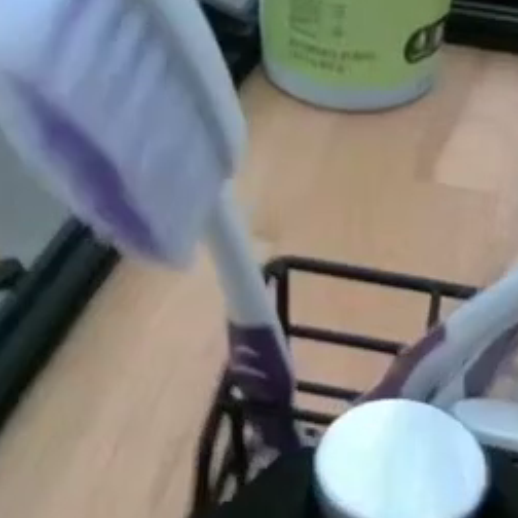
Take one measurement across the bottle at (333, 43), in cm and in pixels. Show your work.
Physical size: about 9.5 cm
Edges: (262, 43), (440, 43)
Size in pixels = 440 - 262 = 178 px
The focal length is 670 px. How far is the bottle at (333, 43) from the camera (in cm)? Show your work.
Distance from the camera = focal length * physical size / size in pixels = 670 * 9.5 / 178 = 35.8 cm
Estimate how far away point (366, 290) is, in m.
0.272
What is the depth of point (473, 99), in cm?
36.7
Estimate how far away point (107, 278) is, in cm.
27.0
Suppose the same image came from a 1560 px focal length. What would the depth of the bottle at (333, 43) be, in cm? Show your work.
Distance from the camera = focal length * physical size / size in pixels = 1560 * 9.5 / 178 = 83.3 cm
